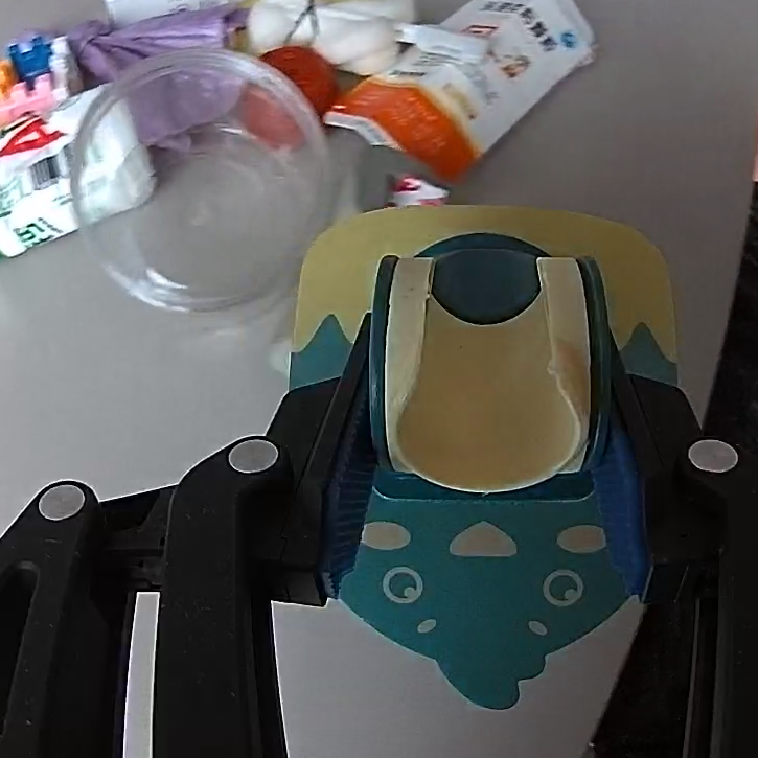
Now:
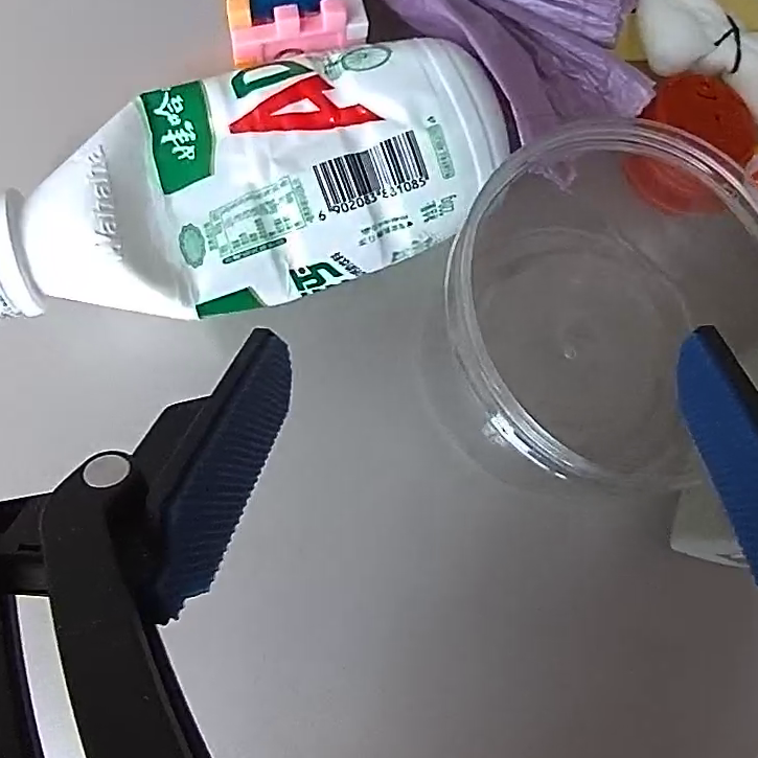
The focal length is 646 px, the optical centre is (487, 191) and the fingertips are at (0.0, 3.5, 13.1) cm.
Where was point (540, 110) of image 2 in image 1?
[163, 102]
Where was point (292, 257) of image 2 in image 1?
[14, 221]
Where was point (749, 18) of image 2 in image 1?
out of view
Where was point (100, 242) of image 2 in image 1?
out of view
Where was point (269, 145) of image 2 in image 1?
[13, 162]
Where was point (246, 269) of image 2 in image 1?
out of view
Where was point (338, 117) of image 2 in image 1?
[46, 139]
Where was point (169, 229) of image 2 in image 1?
out of view
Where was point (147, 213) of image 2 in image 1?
out of view
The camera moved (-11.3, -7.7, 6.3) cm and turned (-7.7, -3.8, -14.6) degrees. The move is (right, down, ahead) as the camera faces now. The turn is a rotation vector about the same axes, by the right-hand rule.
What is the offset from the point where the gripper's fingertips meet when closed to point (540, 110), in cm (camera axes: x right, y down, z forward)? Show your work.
Match in image 1: (163, 102)
Lens distortion: too large to triangulate
Estimated depth ~ 17.5 cm
Right of the camera = (x - centre x) * depth / focal length = (540 - 487) * 17.5 / 646 = 1.4 cm
Down from the camera = (y - centre y) * depth / focal length = (110 - 191) * 17.5 / 646 = -2.2 cm
From the fingertips = (right, down, depth) - fingertips = (1.4, -2.2, 17.5) - (0.0, 3.5, 13.1) = (1.4, -5.7, 4.4) cm
Between the fingers? no
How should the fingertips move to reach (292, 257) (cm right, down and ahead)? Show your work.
Match in image 1: (14, 221)
Lens distortion: too large to triangulate
Estimated depth ~ 14.4 cm
Right of the camera ~ -4.5 cm
Down from the camera ~ 1.5 cm
From the fingertips = (right, down, depth) - fingertips = (-4.5, 1.5, 14.4) - (0.0, 3.5, 13.1) = (-4.5, -2.0, 1.3) cm
Between the fingers? no
